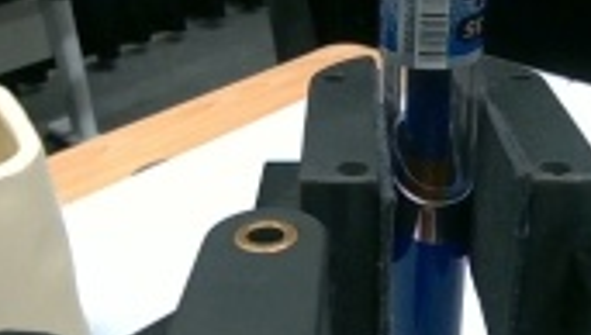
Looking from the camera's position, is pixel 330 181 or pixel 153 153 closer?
pixel 330 181

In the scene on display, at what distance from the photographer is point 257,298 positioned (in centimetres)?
6.4

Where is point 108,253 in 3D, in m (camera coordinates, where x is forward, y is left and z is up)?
(0.372, 0.089, -0.042)

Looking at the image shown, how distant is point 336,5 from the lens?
1456 millimetres

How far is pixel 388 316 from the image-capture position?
0.312 ft

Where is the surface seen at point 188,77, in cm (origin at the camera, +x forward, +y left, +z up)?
(223.2, 30.7, 26.3)

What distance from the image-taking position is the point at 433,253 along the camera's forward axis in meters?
0.092

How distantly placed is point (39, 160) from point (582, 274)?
0.618ft

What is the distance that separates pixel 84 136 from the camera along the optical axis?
186.9 centimetres

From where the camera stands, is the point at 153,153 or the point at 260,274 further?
the point at 153,153

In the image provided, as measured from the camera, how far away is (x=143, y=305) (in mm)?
336

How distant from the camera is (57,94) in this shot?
2201 mm

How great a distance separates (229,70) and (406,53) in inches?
87.12

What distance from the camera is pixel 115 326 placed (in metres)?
0.325

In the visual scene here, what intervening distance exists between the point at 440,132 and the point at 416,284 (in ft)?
0.069

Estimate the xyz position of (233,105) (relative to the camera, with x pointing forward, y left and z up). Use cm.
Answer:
(55.6, 4.4, 4.6)

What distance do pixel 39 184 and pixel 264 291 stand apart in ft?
0.594

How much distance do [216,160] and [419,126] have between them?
37.2 centimetres

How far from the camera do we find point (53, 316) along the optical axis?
0.246 m

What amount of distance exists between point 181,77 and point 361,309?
86.47 inches
